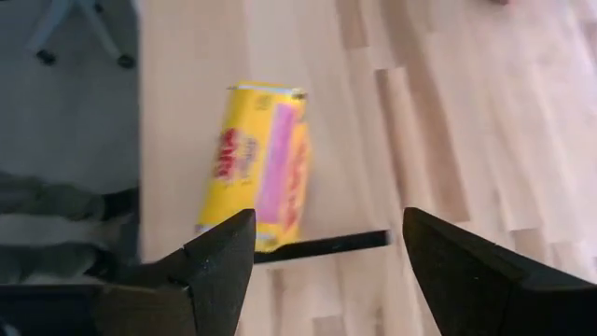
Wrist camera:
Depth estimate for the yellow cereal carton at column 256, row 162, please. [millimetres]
I'd estimate 134 mm.
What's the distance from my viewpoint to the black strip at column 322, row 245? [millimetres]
It's 217 mm away.
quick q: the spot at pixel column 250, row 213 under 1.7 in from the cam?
nope
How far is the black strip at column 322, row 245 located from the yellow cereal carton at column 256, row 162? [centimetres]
Just about 11 cm.
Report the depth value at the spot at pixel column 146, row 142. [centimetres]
Around 27 cm.
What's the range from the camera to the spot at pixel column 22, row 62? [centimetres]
Around 147 cm.
